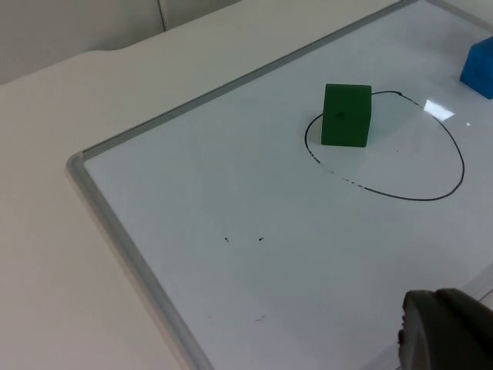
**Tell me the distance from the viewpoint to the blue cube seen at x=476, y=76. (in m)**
about 0.578 m

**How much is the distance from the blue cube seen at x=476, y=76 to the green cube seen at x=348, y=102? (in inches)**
about 7.5 in

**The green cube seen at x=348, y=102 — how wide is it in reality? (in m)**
about 0.049 m

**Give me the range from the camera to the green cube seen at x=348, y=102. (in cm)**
about 50.4 cm

